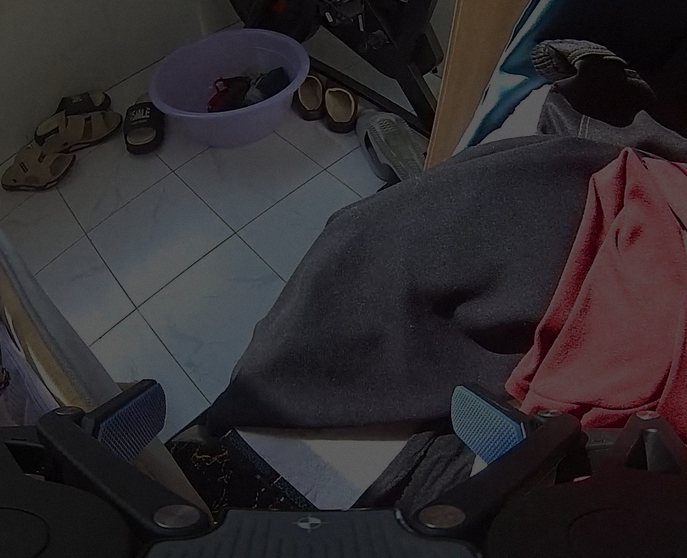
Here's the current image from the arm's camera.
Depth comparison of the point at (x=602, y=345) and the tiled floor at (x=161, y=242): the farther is the tiled floor at (x=161, y=242).
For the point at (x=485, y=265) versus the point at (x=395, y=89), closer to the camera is the point at (x=485, y=265).
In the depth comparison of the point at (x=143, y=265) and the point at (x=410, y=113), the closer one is the point at (x=143, y=265).
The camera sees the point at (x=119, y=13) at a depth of 1138 mm.
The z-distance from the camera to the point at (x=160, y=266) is 1000 mm.
